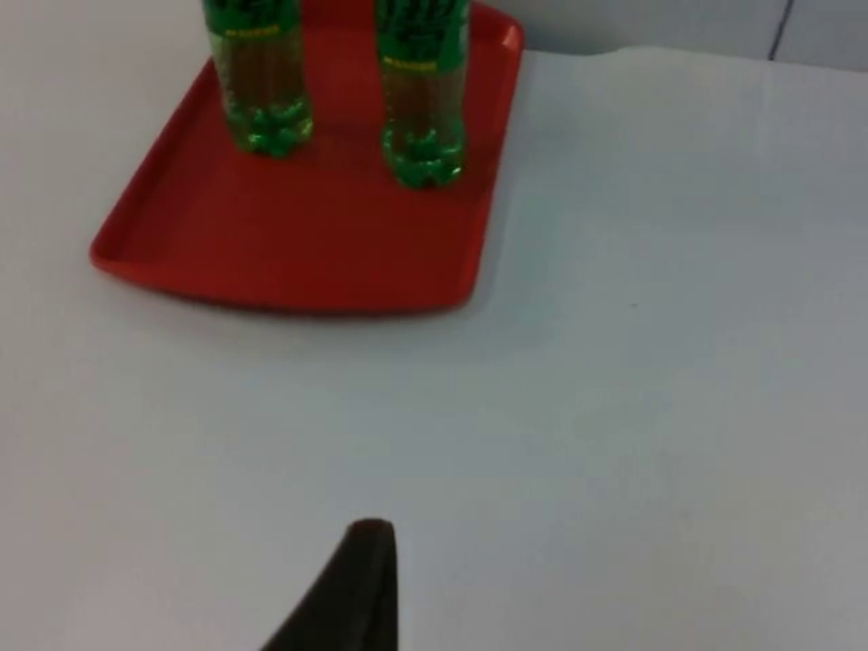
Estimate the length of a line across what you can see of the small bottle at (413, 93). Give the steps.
Actual size ≈ 5.2 cm
Opposite edges: (384, 93), (463, 93)
Size in the image = 463 - 384 = 79 px
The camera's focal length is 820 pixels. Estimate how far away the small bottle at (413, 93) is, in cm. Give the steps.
Distance from the camera = focal length · actual size / size in the image = 820 · 5.2 / 79 = 54.0 cm
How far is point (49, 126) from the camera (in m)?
0.663
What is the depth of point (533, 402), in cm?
47.6
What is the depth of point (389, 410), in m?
0.474
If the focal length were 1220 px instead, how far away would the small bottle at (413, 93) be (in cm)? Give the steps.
Distance from the camera = focal length · actual size / size in the image = 1220 · 5.2 / 79 = 80.3 cm
